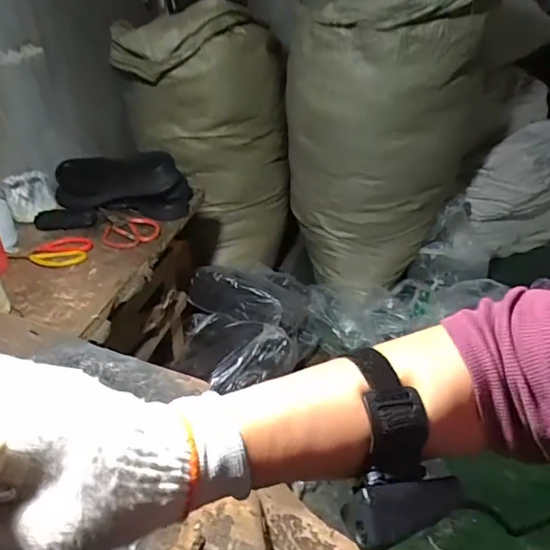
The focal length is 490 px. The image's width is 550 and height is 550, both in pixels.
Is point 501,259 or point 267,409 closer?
point 267,409

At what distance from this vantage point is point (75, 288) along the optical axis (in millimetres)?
821

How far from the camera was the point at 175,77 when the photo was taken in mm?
1234

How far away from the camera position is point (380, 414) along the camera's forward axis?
283mm

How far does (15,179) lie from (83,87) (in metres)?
0.446

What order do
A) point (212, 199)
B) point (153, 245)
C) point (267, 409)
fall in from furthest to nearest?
1. point (212, 199)
2. point (153, 245)
3. point (267, 409)

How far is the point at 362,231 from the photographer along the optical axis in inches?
57.40

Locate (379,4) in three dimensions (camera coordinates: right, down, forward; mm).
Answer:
(226, -585, 1061)

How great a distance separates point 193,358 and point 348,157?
0.639 metres

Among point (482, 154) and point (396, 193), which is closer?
point (396, 193)

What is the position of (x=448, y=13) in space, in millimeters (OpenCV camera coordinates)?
(348, -524, 984)

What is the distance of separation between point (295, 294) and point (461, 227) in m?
0.669

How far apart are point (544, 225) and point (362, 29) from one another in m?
1.158

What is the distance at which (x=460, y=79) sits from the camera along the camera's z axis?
1159mm

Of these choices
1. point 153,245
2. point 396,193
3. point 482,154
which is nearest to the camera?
point 153,245

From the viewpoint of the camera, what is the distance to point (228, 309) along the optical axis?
1285 millimetres

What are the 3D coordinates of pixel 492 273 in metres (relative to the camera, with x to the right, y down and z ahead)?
(0.822, -0.006, 1.852)

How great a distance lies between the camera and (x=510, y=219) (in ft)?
5.660

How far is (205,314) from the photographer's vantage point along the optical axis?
1330 millimetres

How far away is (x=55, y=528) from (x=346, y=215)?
1.293 meters

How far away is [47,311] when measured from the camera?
2.506 ft

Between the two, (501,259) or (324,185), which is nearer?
(324,185)

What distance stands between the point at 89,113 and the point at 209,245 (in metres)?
0.510
